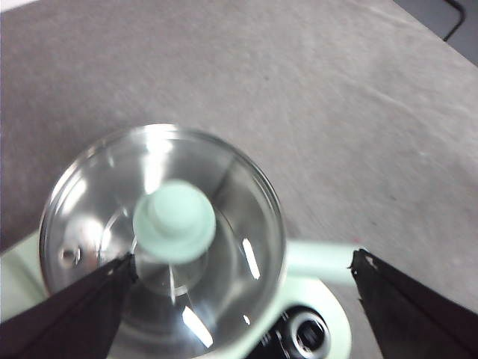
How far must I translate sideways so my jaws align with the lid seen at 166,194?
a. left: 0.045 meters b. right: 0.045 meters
a
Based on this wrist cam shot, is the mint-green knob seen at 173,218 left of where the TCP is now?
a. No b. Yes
b
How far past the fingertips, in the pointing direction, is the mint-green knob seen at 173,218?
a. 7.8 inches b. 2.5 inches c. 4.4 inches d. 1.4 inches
b
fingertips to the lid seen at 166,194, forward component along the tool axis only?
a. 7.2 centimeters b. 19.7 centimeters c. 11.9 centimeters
a
